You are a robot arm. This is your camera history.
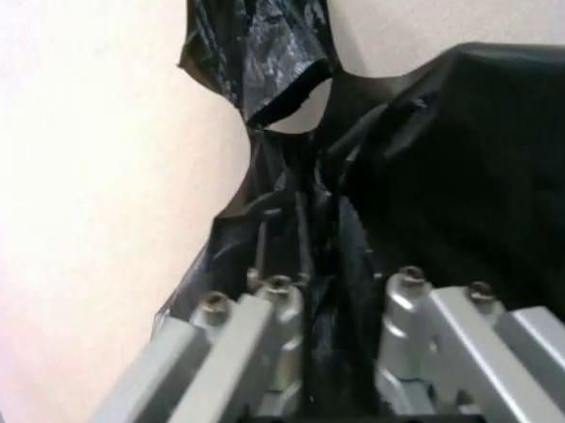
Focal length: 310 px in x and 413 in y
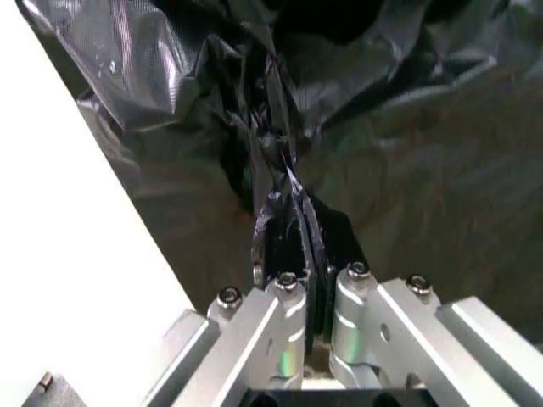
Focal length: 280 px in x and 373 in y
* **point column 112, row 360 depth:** 0.435 meters
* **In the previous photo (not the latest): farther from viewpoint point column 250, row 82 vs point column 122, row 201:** point column 122, row 201
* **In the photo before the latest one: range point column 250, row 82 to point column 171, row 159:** 0.107 meters
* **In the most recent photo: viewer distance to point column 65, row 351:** 0.453 meters
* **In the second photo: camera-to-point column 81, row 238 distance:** 0.330 meters
